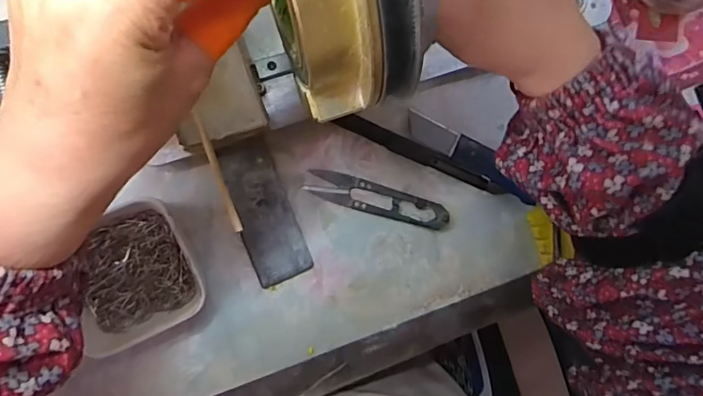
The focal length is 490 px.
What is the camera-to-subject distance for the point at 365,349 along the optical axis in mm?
342

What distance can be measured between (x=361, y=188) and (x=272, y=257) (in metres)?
0.077

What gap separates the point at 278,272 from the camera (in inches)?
13.07

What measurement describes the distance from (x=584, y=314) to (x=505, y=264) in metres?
0.083

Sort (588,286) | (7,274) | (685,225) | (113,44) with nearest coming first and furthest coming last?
(113,44), (7,274), (685,225), (588,286)

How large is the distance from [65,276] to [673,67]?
428 millimetres

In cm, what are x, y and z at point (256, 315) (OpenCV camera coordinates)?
(-6.5, 8.1, 33.6)

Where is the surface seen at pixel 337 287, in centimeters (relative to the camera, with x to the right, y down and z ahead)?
(-1.0, 6.3, 34.2)

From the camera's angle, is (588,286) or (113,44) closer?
(113,44)

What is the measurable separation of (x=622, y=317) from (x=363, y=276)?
162mm

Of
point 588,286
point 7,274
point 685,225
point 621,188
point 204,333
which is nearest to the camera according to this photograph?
point 7,274

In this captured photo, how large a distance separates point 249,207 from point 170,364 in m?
0.117

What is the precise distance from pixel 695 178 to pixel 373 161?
19.0cm

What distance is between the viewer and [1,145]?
0.545 ft

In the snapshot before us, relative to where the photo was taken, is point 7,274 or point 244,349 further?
point 244,349

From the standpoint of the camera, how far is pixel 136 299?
31.3 centimetres

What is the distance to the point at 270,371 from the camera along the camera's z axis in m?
0.334

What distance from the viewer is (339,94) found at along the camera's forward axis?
202 millimetres

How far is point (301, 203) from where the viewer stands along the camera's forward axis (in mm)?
341

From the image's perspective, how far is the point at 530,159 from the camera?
248 mm

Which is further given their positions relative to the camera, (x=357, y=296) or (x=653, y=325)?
(x=357, y=296)

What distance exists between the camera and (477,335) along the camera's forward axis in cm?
60.0

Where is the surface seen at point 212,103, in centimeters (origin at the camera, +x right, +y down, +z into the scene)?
(-8.8, -6.0, 31.0)
